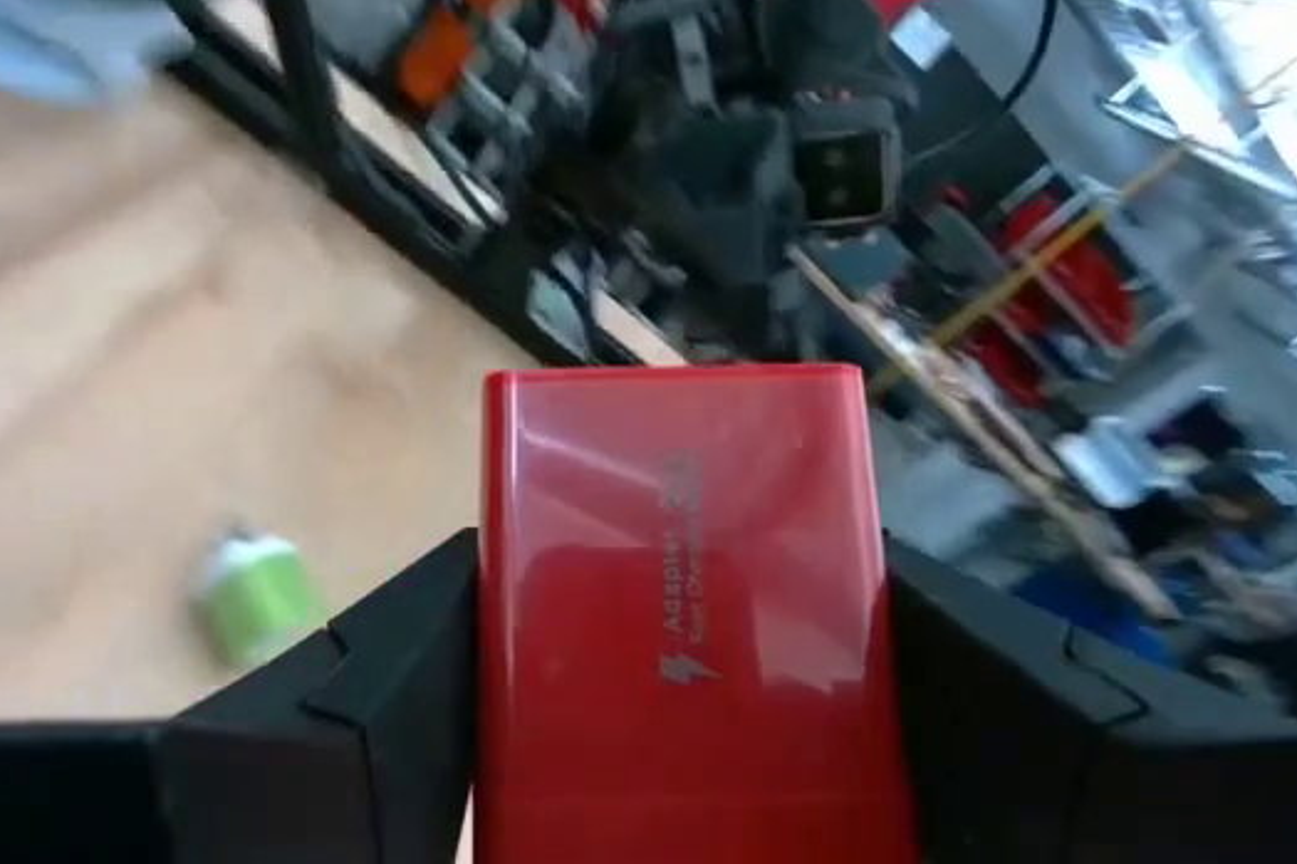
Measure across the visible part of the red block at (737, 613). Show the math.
Actual span ≈ 4.3 cm
Endpoints: (478, 613), (887, 613)
Apparent span = 887 - 478 = 409 px
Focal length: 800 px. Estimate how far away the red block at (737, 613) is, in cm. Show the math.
Distance = focal length · actual span / apparent span = 800 · 4.3 / 409 = 8.4 cm
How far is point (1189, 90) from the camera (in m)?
4.156
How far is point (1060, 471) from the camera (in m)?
2.596
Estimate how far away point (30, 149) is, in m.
0.383
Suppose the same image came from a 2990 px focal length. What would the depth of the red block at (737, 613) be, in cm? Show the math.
Distance = focal length · actual span / apparent span = 2990 · 4.3 / 409 = 31.4 cm
